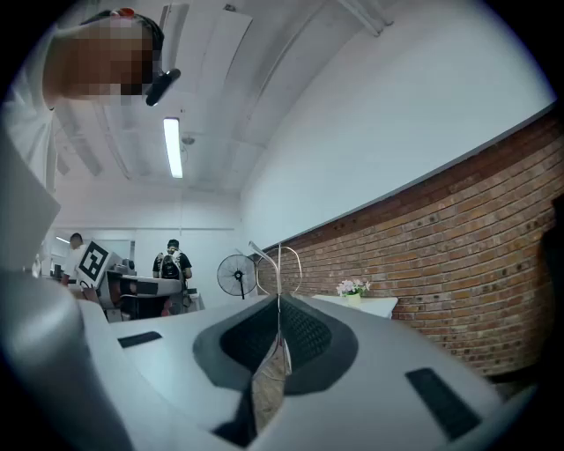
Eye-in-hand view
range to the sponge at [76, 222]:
sponge not found
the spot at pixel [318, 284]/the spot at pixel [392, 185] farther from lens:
the spot at pixel [318, 284]
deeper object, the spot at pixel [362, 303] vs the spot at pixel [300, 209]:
the spot at pixel [300, 209]
